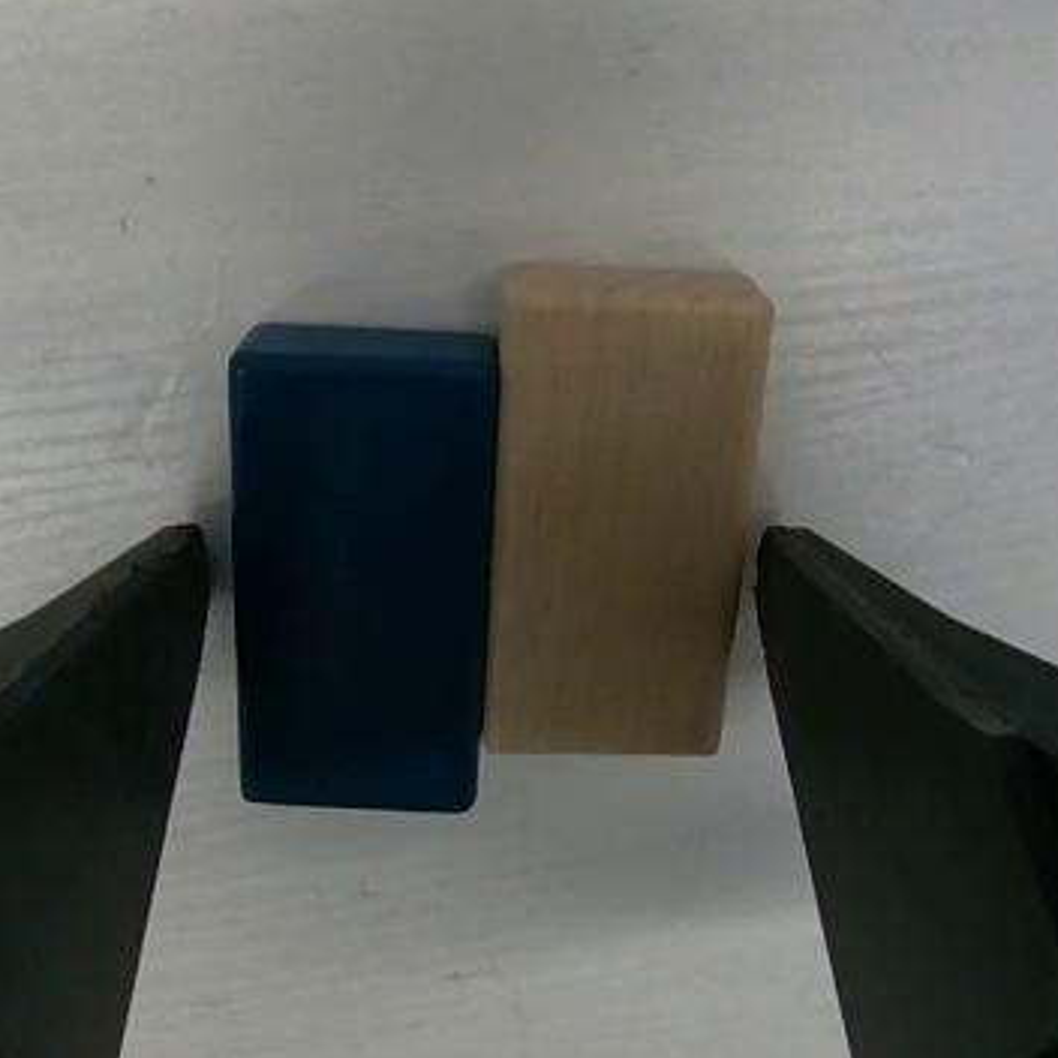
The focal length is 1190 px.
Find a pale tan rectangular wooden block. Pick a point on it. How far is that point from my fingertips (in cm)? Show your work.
Where the fingertips would meet: at (491, 531), depth ≈ 14.9 cm
Pale tan rectangular wooden block: at (635, 368), depth ≈ 12.9 cm
Forward = object depth − fingertip depth = 12.9 − 14.9 = -2.0 cm
Right of the fingertips ≈ 1.6 cm
Down from the fingertips ≈ -2.0 cm
Distance = √(forward² + right² + down²) = √((-2.0)² + 1.6² + (-2.0)²) = 3.2 cm
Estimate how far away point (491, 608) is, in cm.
13.9
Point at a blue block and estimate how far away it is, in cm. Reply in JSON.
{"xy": [362, 428], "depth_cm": 13.0}
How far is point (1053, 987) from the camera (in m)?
0.073
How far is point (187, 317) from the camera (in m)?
0.140
